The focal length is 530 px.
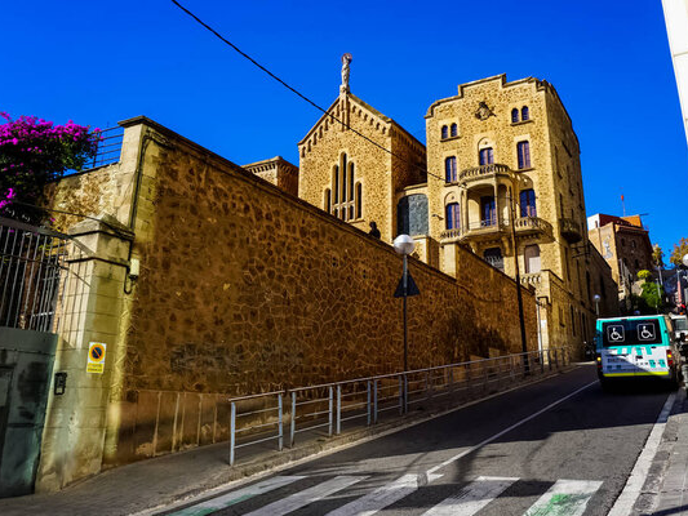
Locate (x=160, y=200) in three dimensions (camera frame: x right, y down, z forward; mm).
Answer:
(-3052, -958, 8771)

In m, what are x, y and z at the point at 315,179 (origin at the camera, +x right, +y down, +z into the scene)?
(-2.31, -6.35, 42.92)

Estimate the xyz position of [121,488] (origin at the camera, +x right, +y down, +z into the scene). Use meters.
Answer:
(-2.75, 2.85, 6.51)

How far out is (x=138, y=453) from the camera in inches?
306

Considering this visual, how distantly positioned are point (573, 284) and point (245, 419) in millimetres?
35344

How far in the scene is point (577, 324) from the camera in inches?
1540

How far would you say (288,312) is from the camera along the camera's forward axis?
1135 cm

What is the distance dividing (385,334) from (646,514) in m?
10.6

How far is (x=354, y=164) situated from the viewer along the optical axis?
4166 cm

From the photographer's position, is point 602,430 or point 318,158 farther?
point 318,158

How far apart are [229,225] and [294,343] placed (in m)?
3.07

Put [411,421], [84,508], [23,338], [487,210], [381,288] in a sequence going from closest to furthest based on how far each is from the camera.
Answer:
[84,508] → [23,338] → [411,421] → [381,288] → [487,210]

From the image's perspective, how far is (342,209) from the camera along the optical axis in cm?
4175

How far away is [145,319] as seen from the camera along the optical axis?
8.18 metres

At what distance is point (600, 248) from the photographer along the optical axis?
7375 centimetres

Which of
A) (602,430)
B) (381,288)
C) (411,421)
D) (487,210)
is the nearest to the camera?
(602,430)

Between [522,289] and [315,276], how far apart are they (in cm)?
1981

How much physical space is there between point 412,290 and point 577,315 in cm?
3158

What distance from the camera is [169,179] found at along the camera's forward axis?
8.97 m

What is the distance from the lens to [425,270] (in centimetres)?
1782

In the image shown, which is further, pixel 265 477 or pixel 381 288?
pixel 381 288

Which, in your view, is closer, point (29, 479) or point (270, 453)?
point (29, 479)

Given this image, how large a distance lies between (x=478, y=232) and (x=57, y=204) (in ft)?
103
